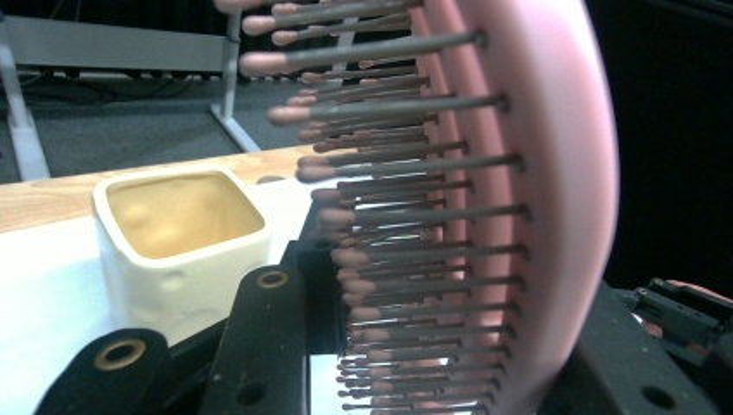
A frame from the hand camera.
How much further away from here is point (x=187, y=177) than the brush seen at (x=521, y=215) (cm)? Return JSON.

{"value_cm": 19.7}

How much further away from here is point (x=63, y=108) than point (x=510, y=197) (cm)? Return JSON.

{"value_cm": 147.5}

How much further away from here is point (x=31, y=142) than point (x=697, y=313) (cm)? Return JSON.

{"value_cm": 98.9}

How much further away from here is point (x=116, y=87) than point (x=68, y=108) (cm)? Return JSON.

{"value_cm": 23.2}

What's the 3D distance the brush seen at (x=521, y=215) to point (x=116, y=87) (cm)? Return JSON.

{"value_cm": 217.9}

Work out how far point (x=697, y=313) is from point (x=63, y=108). I need it in cm. Return JSON.

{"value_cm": 200.6}

